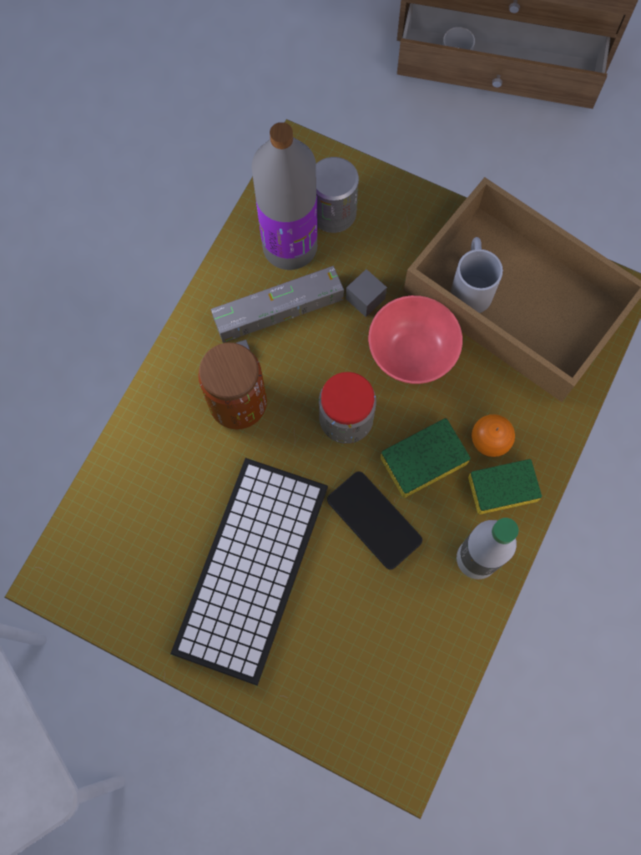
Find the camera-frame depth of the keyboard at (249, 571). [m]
1.36 metres
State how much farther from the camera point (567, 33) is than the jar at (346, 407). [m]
1.30 metres
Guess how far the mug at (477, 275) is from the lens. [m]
1.49 metres
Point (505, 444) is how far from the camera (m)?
1.38 metres
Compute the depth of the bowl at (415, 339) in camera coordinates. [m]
1.47 metres
